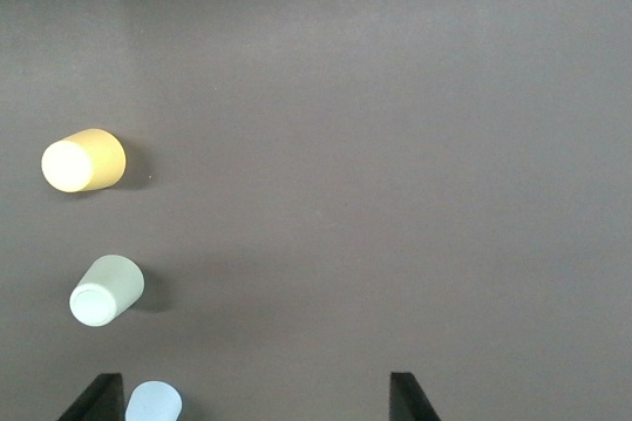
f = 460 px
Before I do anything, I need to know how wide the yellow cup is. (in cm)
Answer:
10.3 centimetres.
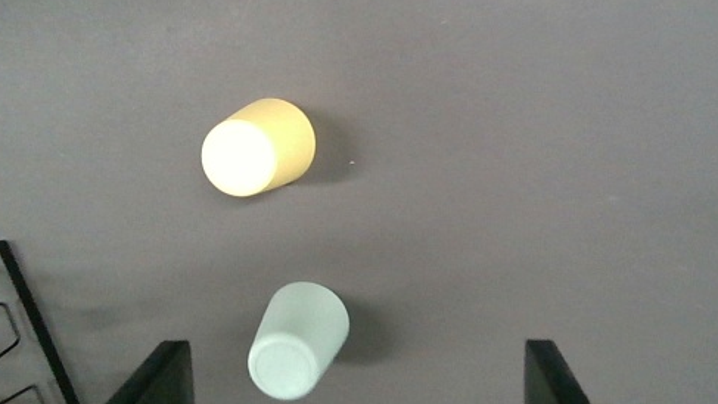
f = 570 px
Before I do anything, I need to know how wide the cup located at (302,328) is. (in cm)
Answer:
6.6 centimetres.
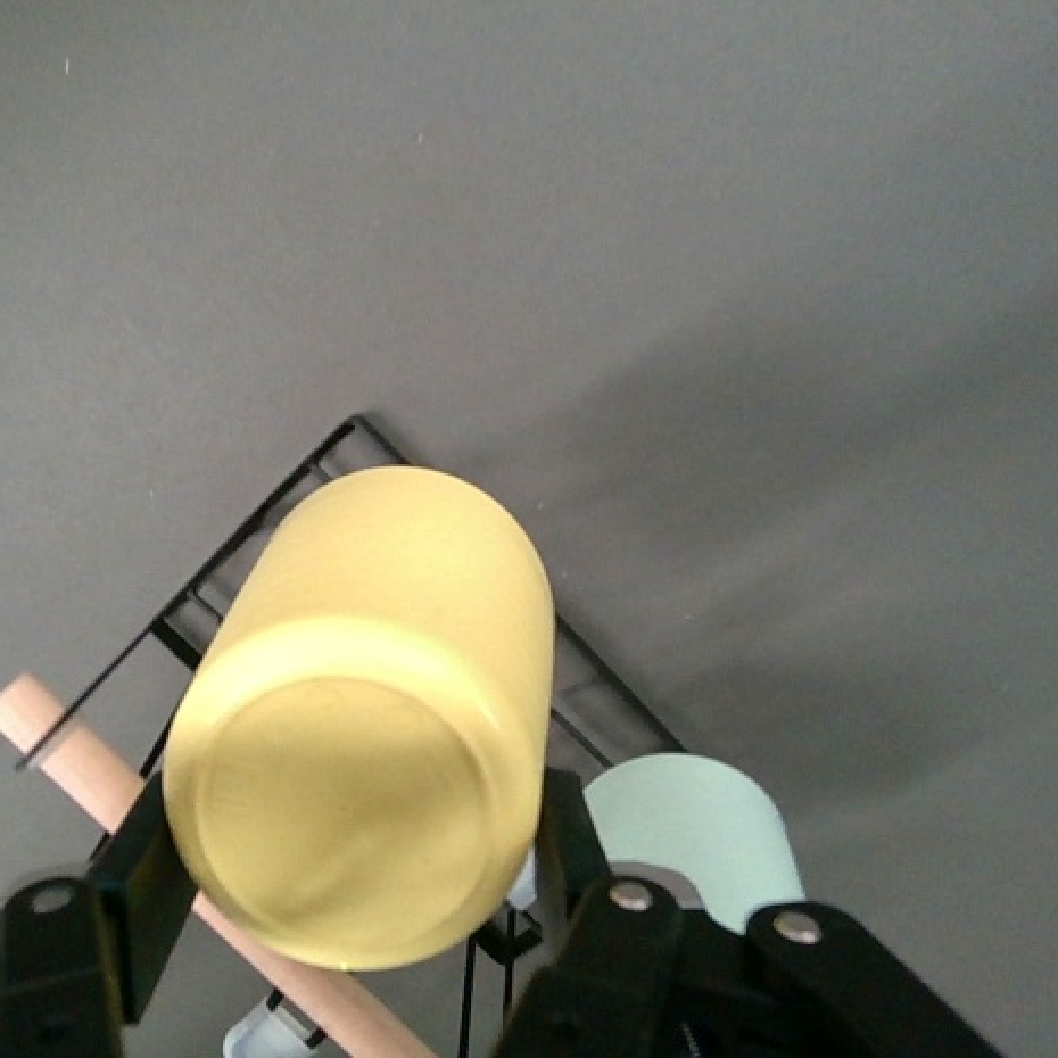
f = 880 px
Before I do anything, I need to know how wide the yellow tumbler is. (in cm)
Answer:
5.3 centimetres.
